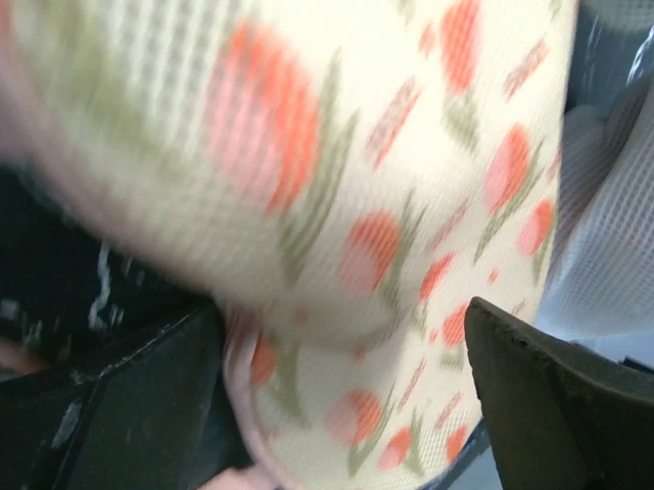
Would you say the spot at (348, 218) lies more than 50 mm from where the camera is?
A) No
B) Yes

B

How far off is the spot at (554, 408) from whoever took this picture?
A) 54 mm
B) 81 mm

B

What's the front-to-back distance from the spot at (96, 374) to the spot at (73, 230), relative to the camera?
A) 124 mm
B) 77 mm
C) 48 mm
D) 30 mm

D

Please report the distance between the lens and the spot at (611, 440).
A) 29 mm
B) 62 mm

B

